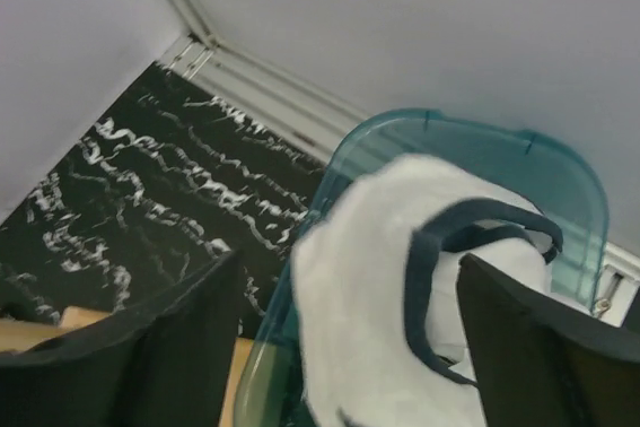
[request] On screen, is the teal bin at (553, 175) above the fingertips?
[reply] yes
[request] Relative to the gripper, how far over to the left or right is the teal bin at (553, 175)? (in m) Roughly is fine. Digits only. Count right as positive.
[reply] 0.19
